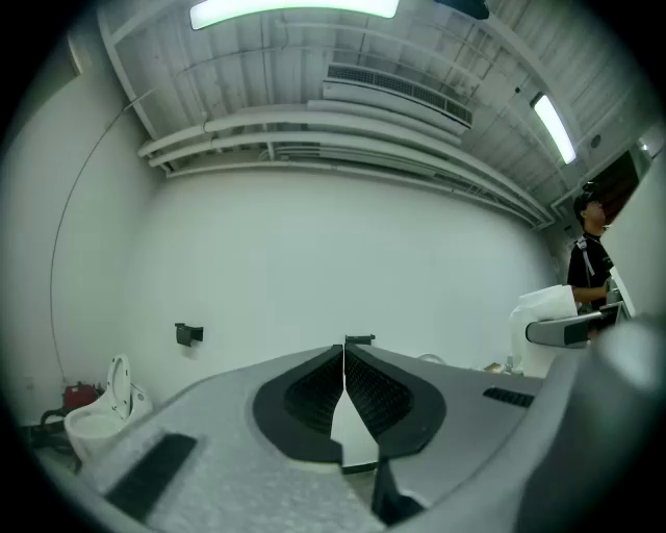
I need to know which of the holder near (359,340) and the point at (457,251) is farther from the camera.
point at (457,251)
I want to know how far the point at (202,186) is from the camera. Measure in cm.
112.3
I need to know if the point at (470,271) is closer than 73 centimetres to the camera.
No
Which of these is closer to the viewer: the point at (418,197) or the point at (200,231)?
point at (200,231)
